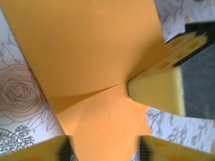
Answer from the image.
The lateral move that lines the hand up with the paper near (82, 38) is 1.5 cm to the left.
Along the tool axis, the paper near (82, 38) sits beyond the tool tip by 5.2 cm.
